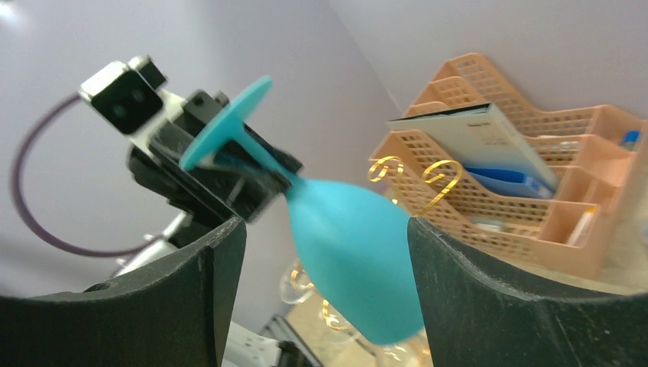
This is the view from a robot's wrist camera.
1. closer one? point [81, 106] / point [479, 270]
point [479, 270]
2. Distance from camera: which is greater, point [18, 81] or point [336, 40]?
point [336, 40]
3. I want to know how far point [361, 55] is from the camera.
about 100.2 centimeters
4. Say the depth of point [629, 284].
about 48.1 centimeters
